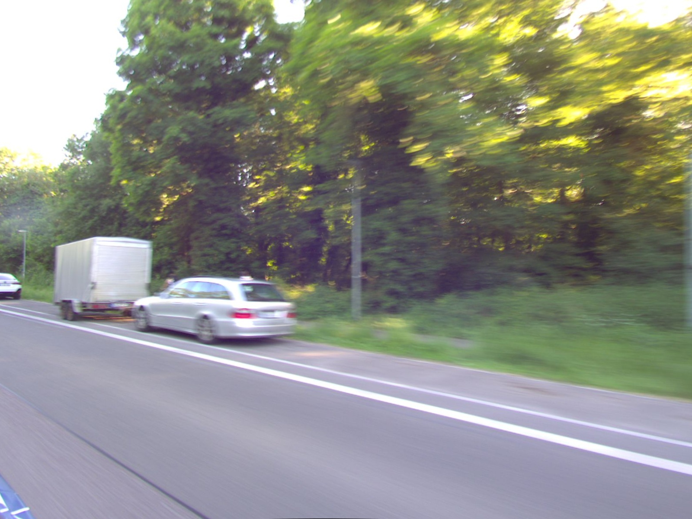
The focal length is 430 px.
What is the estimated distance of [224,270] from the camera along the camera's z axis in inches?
899

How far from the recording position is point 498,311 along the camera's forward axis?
12.9m

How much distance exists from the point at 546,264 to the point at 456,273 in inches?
140

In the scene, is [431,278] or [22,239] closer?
[431,278]

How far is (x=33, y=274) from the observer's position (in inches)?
1558

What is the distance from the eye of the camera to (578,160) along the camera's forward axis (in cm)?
1754

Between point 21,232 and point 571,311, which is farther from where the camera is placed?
point 21,232

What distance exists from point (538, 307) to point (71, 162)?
1648 inches

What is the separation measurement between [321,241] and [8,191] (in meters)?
43.6

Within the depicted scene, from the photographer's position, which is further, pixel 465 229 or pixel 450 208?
pixel 465 229

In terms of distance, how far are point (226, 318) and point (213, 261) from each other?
1407 cm

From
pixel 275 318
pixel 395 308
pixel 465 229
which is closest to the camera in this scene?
pixel 275 318

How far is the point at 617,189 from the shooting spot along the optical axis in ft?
61.1

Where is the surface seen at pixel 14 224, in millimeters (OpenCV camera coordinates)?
(-35130, -3603, 44254)

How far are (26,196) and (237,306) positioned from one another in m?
51.3

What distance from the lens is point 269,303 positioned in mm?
9099

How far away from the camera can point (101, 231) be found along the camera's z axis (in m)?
31.4

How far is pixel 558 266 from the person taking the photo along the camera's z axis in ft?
59.5

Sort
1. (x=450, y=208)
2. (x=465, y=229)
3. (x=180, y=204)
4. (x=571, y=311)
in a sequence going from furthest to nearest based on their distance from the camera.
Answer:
1. (x=180, y=204)
2. (x=465, y=229)
3. (x=450, y=208)
4. (x=571, y=311)

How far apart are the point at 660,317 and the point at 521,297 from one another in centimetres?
360

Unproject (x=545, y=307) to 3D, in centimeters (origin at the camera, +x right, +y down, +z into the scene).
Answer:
(530, 125, 1174)

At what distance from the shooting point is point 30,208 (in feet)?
154

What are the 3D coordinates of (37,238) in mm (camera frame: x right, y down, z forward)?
(-27972, -1802, 37962)
